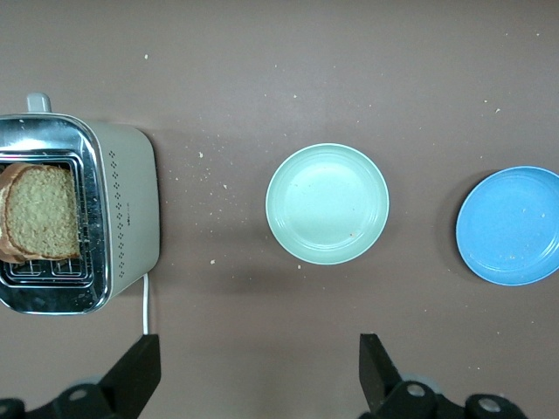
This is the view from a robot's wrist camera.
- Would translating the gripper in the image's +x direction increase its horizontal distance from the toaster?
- Yes
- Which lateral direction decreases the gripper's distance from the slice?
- Left
